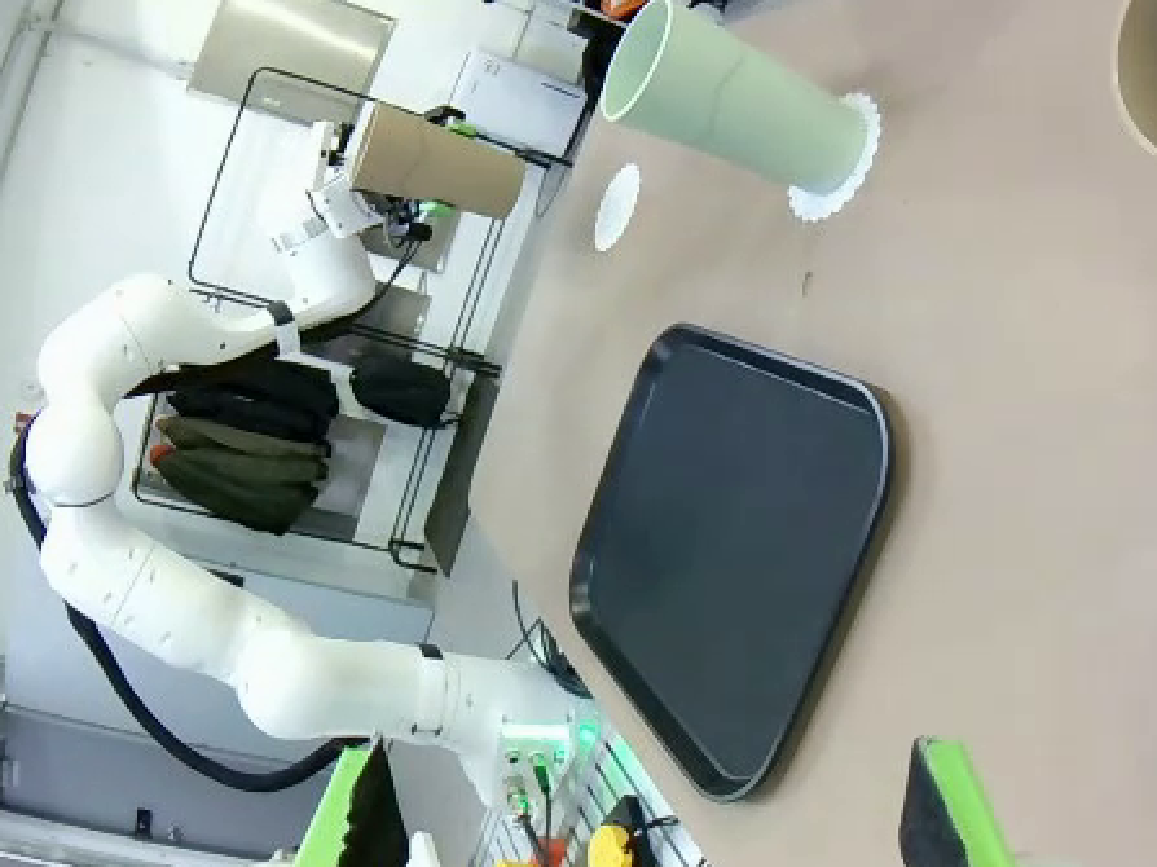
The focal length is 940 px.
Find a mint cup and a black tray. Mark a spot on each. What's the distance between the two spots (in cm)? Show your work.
Mint cup: pixel (687, 84), depth ≈ 50.9 cm
Black tray: pixel (733, 524), depth ≈ 61.5 cm
Offset in the image plane ≈ 26.1 cm
Depth offset = 61.5 − 50.9 = 10.6 cm
Straight-line distance = √(offset in the image plane² + depth offset²) = √(26.1² + 10.6²) = 28.2 cm
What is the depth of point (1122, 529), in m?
0.352
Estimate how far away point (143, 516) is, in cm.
400.7
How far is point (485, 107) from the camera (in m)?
3.981
